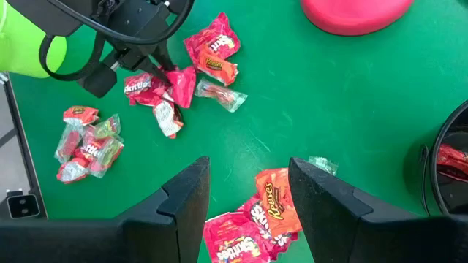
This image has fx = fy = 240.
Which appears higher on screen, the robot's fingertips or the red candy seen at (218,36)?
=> the red candy seen at (218,36)
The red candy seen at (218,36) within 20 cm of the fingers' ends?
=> no
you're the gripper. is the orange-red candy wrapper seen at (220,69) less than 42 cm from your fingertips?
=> yes
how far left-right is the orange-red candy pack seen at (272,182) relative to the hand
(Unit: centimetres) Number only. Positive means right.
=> +3.9
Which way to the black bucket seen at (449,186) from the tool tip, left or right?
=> right
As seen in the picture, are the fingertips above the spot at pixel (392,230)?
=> yes
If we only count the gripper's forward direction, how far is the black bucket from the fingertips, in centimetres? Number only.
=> 11.8
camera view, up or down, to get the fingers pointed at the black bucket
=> down
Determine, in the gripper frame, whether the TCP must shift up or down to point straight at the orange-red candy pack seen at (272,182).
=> down
